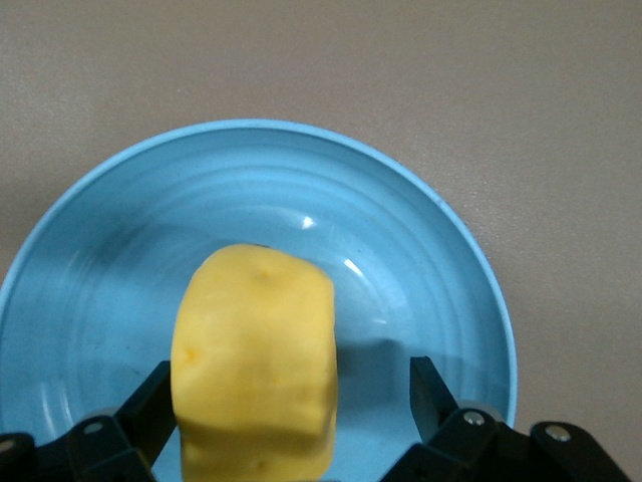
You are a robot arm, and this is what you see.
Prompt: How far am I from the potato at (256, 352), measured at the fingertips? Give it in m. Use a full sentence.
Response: The distance separating the potato at (256, 352) from the fingertips is 0.056 m.

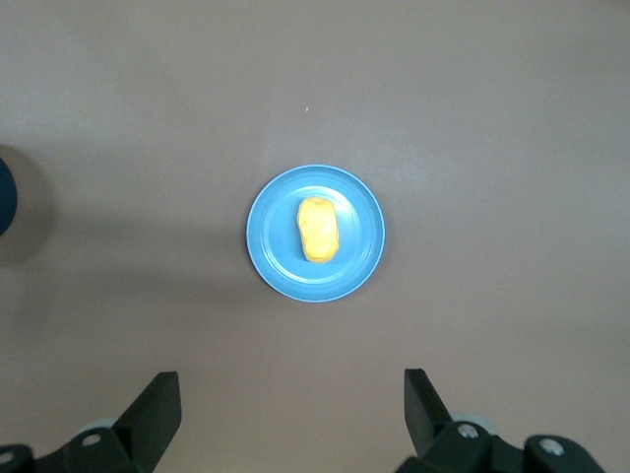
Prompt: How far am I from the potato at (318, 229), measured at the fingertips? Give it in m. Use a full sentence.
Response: The distance separating the potato at (318, 229) from the fingertips is 0.358 m.

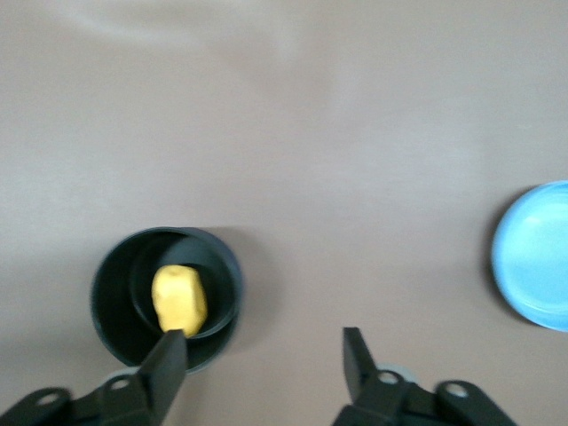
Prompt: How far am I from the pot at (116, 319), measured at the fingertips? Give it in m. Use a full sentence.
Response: The distance separating the pot at (116, 319) from the fingertips is 0.327 m.

